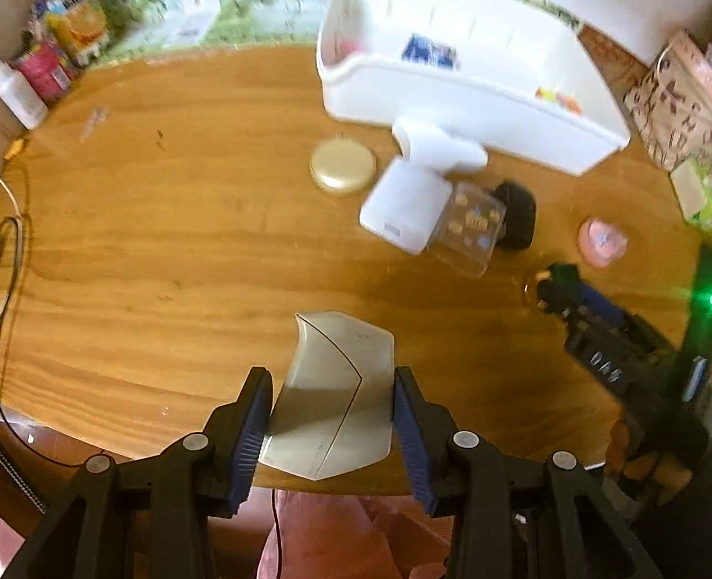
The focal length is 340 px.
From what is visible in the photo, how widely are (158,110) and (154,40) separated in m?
0.17

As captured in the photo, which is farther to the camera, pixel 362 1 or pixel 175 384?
pixel 362 1

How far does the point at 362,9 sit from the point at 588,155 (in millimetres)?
336

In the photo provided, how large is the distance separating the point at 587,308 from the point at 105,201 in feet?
1.33

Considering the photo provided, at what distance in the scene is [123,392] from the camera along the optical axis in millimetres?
207

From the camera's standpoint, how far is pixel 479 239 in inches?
9.53

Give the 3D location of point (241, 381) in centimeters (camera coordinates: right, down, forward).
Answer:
(-8.0, 6.5, 22.3)

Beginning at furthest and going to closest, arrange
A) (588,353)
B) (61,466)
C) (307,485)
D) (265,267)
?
(61,466)
(265,267)
(307,485)
(588,353)

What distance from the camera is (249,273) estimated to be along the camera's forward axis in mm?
245

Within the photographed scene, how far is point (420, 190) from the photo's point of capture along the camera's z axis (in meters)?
0.25

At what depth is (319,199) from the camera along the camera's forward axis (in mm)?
267

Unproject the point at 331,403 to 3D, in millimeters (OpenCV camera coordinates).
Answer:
(-8, 39, 110)

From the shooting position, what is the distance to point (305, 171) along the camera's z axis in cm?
27.4

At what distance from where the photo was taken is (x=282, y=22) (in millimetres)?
335

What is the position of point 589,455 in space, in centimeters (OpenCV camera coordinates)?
(22.3, 15.4, 23.4)

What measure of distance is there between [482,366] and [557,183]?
21.9 cm

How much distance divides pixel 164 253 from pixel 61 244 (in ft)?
0.42

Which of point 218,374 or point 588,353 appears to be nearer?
point 588,353

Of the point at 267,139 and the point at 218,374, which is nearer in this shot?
the point at 218,374

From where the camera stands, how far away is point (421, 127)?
274 mm

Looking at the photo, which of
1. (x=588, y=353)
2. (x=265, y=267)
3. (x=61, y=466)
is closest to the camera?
(x=588, y=353)

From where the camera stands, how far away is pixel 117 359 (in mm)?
213

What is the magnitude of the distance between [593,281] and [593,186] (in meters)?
0.12
